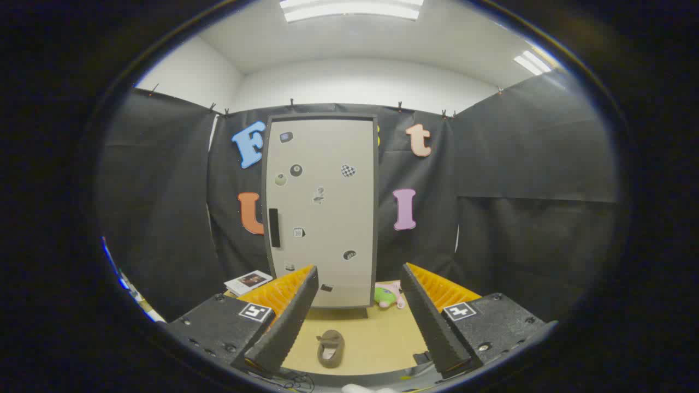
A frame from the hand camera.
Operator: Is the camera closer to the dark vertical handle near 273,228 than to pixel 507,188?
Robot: Yep
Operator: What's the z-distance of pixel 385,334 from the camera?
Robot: 526 mm
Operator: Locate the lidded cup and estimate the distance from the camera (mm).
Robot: I can't find the lidded cup in this picture.
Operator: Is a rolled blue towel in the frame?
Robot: Nope
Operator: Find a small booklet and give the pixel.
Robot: 248,281
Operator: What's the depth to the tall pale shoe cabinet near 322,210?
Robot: 568 mm
